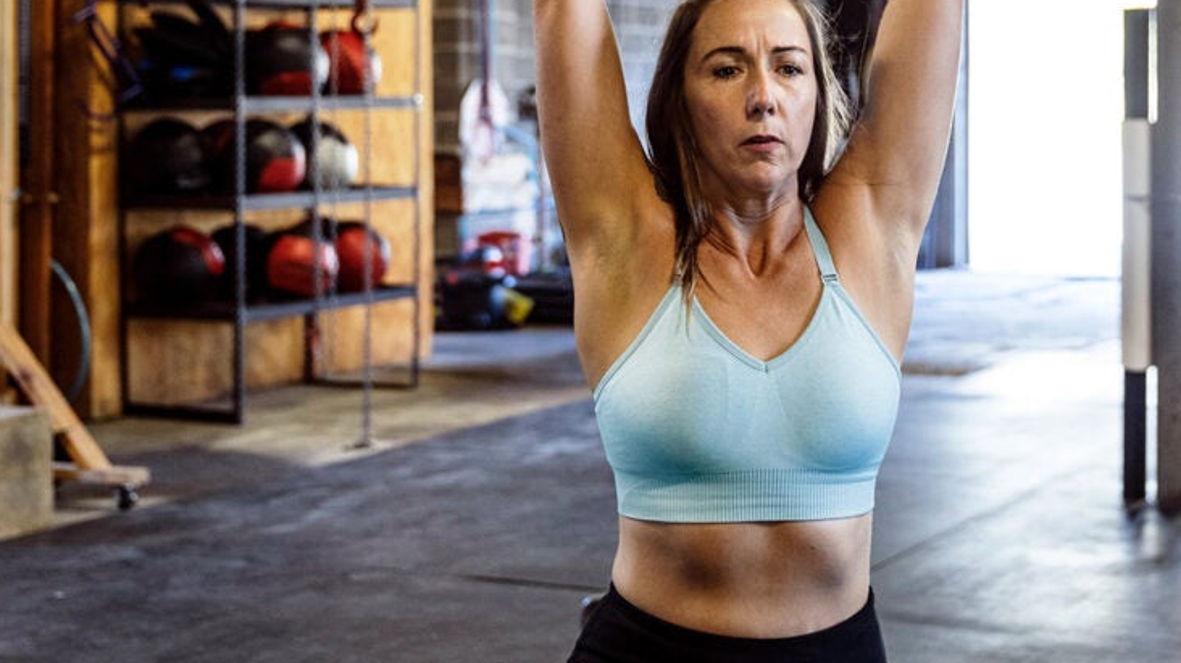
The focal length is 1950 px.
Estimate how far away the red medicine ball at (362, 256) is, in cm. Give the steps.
Opposite edges: (358, 221), (358, 292)
Real size ≈ 27.8 cm
Apparent size = 292 − 221 = 71 px
Distance from the camera = focal length × real size ÷ apparent size = 1950 × 27.8 ÷ 71 = 763.5 cm
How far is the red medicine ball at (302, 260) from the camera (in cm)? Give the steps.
Opposite edges: (265, 266), (339, 266)
Real size ≈ 27.9 cm
Apparent size = 339 − 265 = 74 px
Distance from the camera = focal length × real size ÷ apparent size = 1950 × 27.9 ÷ 74 = 735.2 cm
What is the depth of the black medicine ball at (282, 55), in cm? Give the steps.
Opposite edges: (245, 62), (328, 62)
Real size ≈ 30.8 cm
Apparent size = 328 − 245 = 83 px
Distance from the camera = focal length × real size ÷ apparent size = 1950 × 30.8 ÷ 83 = 723.6 cm
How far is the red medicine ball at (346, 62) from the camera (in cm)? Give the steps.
Opposite edges: (350, 28), (350, 95)
Real size ≈ 26.1 cm
Apparent size = 95 − 28 = 67 px
Distance from the camera = focal length × real size ÷ apparent size = 1950 × 26.1 ÷ 67 = 759.6 cm
